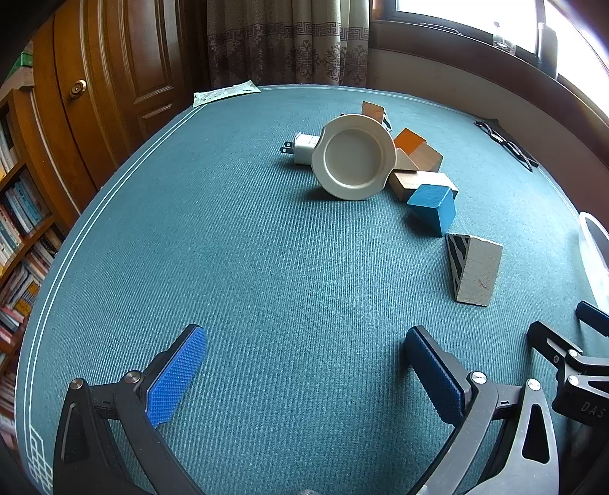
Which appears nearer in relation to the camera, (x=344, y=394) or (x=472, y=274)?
(x=344, y=394)

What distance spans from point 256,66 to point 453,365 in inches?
35.83

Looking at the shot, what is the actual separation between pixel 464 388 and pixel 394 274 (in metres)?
0.09

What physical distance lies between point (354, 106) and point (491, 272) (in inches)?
13.42

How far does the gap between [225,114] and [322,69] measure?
1.507 feet

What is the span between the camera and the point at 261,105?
0.34 meters

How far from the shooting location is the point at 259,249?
0.479 ft

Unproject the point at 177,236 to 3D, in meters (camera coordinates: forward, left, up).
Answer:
(0.154, 0.093, 0.016)

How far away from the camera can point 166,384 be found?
67mm

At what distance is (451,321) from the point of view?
0.11 m

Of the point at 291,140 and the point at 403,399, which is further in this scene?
the point at 291,140

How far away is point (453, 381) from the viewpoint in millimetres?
61

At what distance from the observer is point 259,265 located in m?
0.14

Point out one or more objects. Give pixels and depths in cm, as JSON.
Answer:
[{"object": "paper", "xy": [225, 93], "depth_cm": 39.5}, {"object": "table", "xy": [267, 266], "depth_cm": 13.8}, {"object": "white striped wedge", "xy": [474, 268], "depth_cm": 11.6}, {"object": "white plug adapter", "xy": [303, 147], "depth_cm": 18.9}, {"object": "blue cube", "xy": [434, 207], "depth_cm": 14.1}, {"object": "cream plate", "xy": [352, 157], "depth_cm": 16.1}]

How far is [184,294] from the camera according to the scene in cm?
12.6

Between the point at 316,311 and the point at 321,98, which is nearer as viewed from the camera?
the point at 316,311

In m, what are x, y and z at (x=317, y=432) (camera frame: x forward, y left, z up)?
(0.084, -0.006, -0.078)

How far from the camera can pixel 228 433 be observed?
8.1 centimetres
